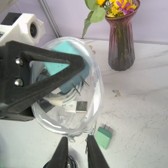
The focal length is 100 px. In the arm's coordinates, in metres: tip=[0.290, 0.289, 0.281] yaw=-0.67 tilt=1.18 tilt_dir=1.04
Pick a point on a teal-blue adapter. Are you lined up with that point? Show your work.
Teal-blue adapter: at (64, 49)
Going straight down, the gripper lands at: (76, 141)
Error right in the image ~ -0.002 m
Error up in the image ~ 0.084 m
Image right, in the arm's axes = (cos(yaw), sin(yaw)) = (cos(-0.67), sin(-0.67)) = (0.784, -0.621)
Image up, in the arm's axes = (-sin(yaw), cos(yaw)) = (0.621, 0.784)
Move = error right * image right + error up * image up = -0.002 * (0.784, -0.621) + 0.084 * (0.621, 0.784) = (0.051, 0.067) m
Goal = tip + move = (0.290, 0.289) + (0.051, 0.067) = (0.341, 0.356) m
Distance to move = sqrt(0.051**2 + 0.067**2) = 0.084 m
Lined up (within 0.02 m)? 0.084 >= 0.02, so no
